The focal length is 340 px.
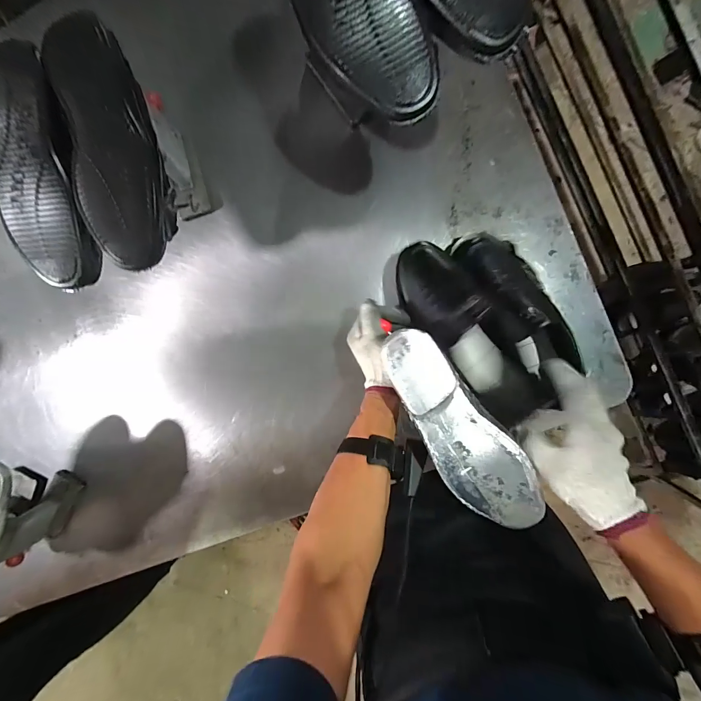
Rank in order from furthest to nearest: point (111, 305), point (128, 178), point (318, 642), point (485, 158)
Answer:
point (111, 305) > point (485, 158) > point (128, 178) > point (318, 642)

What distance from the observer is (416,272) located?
1.526ft

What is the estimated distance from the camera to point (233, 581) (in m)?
1.464

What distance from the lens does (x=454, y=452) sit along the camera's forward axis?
37.5cm

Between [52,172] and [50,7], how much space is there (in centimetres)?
43.2

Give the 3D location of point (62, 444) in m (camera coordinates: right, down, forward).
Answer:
(-0.567, 0.185, 0.653)

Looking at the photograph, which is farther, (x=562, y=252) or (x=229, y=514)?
(x=229, y=514)

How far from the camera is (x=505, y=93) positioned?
503mm

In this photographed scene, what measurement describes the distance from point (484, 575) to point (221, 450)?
0.456 meters

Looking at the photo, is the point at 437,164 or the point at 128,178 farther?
the point at 437,164

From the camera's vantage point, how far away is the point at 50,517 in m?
0.625

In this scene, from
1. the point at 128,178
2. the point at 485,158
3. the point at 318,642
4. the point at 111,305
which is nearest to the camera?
the point at 318,642

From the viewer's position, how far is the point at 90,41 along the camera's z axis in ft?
1.179

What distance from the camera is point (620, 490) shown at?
0.345 m

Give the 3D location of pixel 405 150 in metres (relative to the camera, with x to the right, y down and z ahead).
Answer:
(0.086, -0.313, 0.526)

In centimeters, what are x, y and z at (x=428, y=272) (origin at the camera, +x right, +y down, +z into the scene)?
(10.5, -10.5, 45.5)

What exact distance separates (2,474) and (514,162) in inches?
34.44

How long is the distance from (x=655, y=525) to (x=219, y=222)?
68.6 cm

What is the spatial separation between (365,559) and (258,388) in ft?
1.102

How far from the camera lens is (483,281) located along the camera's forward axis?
1.517ft

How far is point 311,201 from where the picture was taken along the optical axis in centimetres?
54.7

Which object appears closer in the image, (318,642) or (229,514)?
(318,642)

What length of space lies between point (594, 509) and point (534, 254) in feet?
1.160
